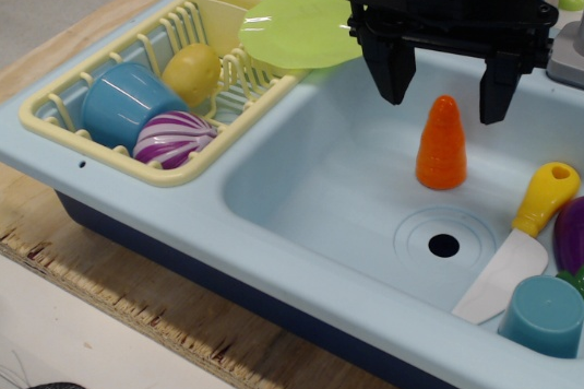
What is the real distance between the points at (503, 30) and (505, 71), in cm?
1.8
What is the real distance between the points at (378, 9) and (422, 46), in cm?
3.0
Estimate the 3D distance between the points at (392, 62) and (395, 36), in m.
0.015
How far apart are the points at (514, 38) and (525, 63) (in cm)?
1.6
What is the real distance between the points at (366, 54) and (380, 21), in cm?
1.8
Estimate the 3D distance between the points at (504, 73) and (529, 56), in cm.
1.3
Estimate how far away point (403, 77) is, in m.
0.357
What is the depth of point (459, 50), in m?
0.317
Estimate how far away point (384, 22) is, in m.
0.326
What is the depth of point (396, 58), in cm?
34.1
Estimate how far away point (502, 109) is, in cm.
32.7
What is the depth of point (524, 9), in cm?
28.8
